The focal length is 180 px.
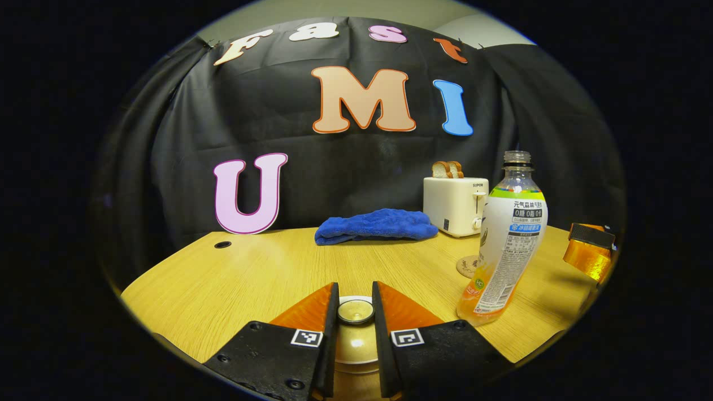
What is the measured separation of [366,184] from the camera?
24.00 inches

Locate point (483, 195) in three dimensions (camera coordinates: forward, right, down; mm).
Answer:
(345, 293, -14)

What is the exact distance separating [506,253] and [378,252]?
28.6 cm

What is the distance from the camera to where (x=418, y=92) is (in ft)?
1.795

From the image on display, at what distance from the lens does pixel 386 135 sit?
575 millimetres

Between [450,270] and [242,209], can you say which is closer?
[450,270]

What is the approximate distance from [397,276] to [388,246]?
13.0 cm

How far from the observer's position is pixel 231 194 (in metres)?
0.514

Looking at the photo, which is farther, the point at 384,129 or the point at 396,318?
the point at 384,129

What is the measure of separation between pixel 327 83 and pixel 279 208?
525mm

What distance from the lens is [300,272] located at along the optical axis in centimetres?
28.7

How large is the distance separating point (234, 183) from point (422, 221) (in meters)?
0.611

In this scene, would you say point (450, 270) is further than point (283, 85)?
No

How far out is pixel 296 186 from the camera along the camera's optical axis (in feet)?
1.876

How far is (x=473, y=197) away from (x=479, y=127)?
0.444 m

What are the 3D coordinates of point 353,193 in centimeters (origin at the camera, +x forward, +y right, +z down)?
(61.0, -0.9, -2.7)

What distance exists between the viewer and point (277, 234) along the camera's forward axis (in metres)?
0.511

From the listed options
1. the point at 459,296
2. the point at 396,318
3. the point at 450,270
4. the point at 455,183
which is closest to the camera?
the point at 396,318

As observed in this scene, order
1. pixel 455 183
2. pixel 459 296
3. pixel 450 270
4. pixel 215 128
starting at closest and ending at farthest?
pixel 459 296
pixel 450 270
pixel 455 183
pixel 215 128

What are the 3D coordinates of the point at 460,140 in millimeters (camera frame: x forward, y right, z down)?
(576, 398, -261)

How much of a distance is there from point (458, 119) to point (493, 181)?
306 mm

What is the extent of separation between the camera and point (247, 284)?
0.225 metres

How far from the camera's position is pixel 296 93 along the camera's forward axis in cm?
50.9
